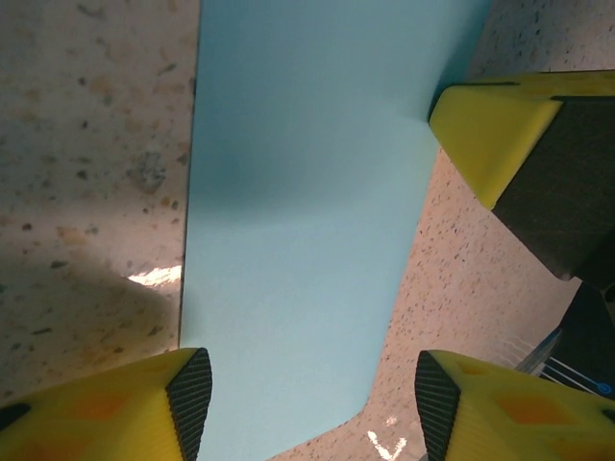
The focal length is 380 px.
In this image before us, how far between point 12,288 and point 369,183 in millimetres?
98

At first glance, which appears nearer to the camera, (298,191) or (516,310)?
(298,191)

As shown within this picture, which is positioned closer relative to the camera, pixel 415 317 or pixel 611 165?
pixel 611 165

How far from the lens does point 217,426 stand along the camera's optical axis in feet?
0.412

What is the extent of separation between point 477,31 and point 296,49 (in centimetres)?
8.0

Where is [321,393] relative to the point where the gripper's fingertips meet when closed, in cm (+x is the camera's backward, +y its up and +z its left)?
(-7.1, -3.8, -0.5)

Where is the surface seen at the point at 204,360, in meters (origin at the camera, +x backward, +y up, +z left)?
(-0.089, -0.031, 0.025)

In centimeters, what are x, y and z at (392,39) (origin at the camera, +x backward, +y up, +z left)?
(-10.5, 5.4, -2.4)

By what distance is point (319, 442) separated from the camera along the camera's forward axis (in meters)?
0.183

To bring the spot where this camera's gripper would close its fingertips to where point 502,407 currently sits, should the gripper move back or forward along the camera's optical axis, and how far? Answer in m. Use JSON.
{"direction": "back", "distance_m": 0.027}

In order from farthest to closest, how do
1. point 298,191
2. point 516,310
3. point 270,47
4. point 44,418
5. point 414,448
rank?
point 516,310, point 414,448, point 298,191, point 270,47, point 44,418

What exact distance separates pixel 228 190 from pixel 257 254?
0.022 metres

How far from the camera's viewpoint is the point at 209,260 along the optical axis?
3.75 inches

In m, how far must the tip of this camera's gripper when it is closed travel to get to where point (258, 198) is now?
0.045

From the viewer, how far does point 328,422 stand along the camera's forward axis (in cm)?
18.1

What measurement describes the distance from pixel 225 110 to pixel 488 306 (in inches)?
10.54

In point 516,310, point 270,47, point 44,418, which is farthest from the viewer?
point 516,310

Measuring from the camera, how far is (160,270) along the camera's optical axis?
8.7 centimetres

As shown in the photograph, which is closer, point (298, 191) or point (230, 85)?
point (230, 85)

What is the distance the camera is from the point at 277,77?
0.086 meters

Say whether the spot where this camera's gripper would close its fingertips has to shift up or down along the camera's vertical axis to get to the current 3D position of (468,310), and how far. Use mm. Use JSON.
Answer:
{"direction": "down", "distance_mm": 21}

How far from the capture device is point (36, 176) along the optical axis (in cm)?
6.4

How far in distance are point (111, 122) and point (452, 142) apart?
0.101 m

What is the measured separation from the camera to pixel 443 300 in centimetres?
21.4

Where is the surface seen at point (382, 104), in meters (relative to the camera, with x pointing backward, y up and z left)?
(-0.114, 0.038, -0.023)

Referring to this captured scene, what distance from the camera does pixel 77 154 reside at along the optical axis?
0.067 meters
